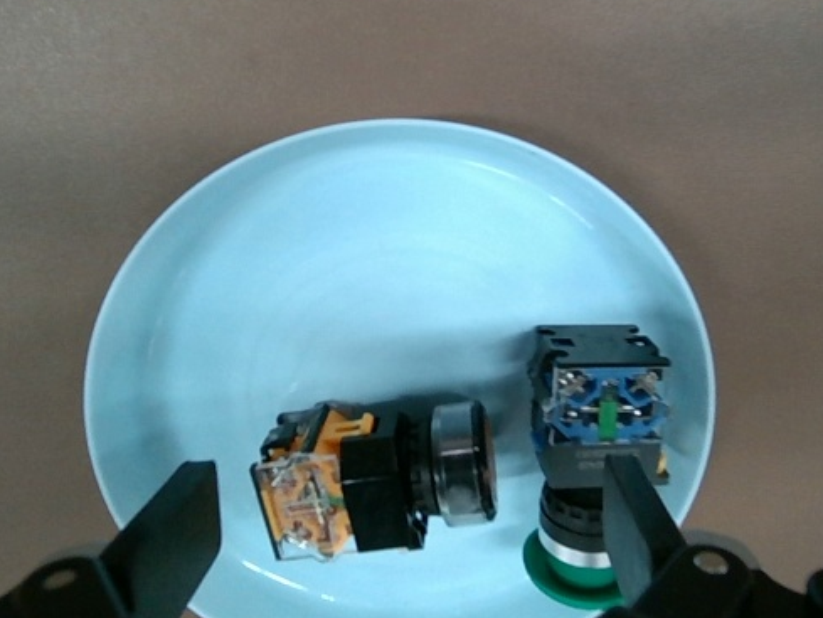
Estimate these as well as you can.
- How far would my fingertips travel in a straight line to get to the light blue plate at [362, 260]?
- Approximately 2.5 inches.
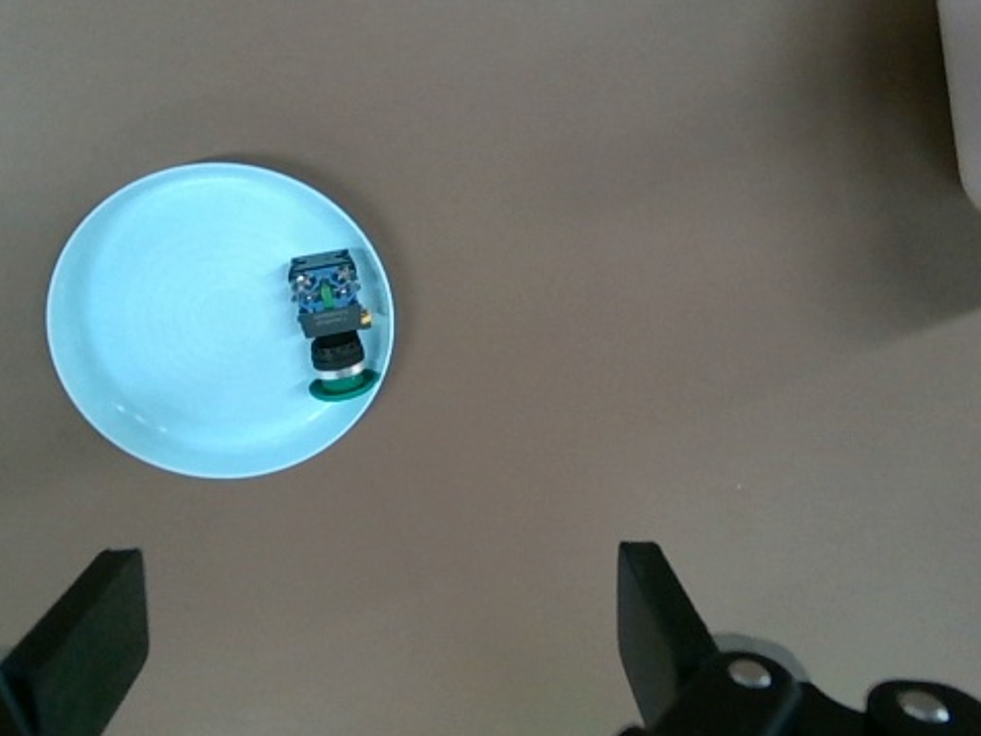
- How far would my fingertips travel in a straight line to get to the light blue plate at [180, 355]?
- Approximately 12.6 inches.
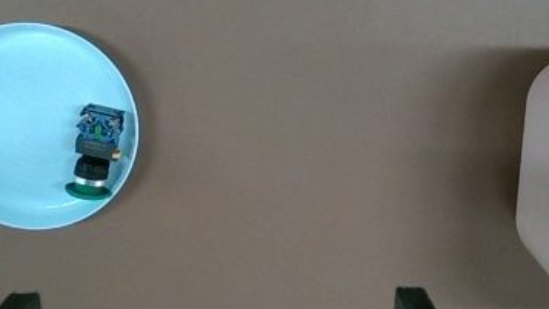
- How far would my fingertips travel in a straight line to get to the light blue plate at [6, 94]?
- Approximately 16.7 inches.
